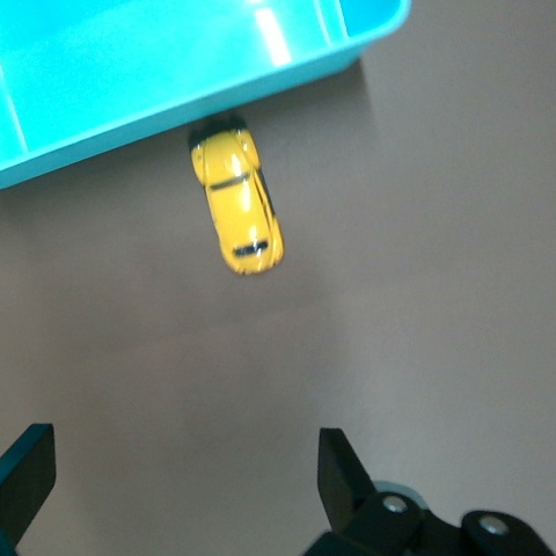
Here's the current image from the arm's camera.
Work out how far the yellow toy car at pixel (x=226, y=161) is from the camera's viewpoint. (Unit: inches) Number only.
12.5
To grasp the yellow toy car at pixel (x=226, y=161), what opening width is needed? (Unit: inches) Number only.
1.7
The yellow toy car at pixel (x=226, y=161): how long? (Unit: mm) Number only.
106
